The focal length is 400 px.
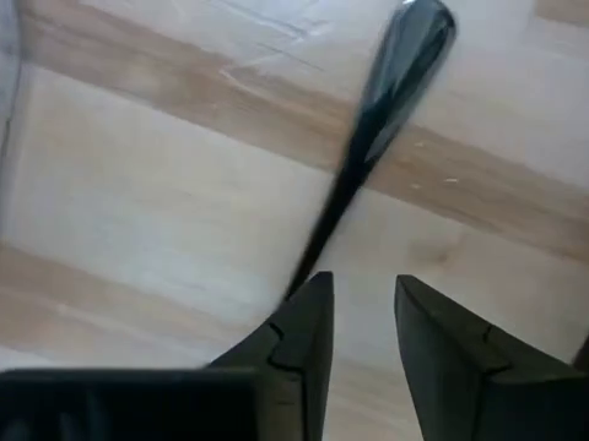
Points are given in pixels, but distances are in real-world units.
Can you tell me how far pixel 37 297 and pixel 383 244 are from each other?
10.9 centimetres

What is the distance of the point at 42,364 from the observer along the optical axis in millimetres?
138

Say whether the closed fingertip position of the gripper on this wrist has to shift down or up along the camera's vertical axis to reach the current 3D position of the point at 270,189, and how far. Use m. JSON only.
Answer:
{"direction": "up", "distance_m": 0.028}

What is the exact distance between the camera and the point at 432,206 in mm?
111

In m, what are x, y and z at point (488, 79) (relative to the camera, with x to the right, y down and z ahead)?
(0.051, -0.037, 0.101)

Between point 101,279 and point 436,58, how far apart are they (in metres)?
0.117

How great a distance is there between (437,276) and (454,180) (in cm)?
2.9

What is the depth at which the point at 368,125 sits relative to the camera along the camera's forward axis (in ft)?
0.352

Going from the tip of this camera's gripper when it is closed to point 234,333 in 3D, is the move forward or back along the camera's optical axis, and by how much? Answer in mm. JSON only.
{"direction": "forward", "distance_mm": 20}

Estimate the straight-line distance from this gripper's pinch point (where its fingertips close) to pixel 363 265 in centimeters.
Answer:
1.1

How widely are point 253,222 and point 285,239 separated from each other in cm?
1.1

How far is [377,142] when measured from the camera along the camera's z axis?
108 mm

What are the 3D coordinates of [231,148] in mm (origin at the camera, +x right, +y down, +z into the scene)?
(-17, -20, 113)

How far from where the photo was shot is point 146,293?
12.8 cm

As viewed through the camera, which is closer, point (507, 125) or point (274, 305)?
point (507, 125)

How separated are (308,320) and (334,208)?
0.046 metres

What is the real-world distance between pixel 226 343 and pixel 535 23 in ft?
0.415

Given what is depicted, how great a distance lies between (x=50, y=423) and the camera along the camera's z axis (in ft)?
0.125

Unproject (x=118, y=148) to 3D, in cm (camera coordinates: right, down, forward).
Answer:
(-4.9, -2.0, 11.7)

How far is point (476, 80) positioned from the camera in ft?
0.333

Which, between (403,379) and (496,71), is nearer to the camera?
(496,71)

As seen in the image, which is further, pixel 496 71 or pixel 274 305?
pixel 274 305

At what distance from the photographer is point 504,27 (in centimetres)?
9.7

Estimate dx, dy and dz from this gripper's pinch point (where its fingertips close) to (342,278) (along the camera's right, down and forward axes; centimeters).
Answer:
(-0.5, -0.1, 1.1)

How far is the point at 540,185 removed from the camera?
0.106 meters
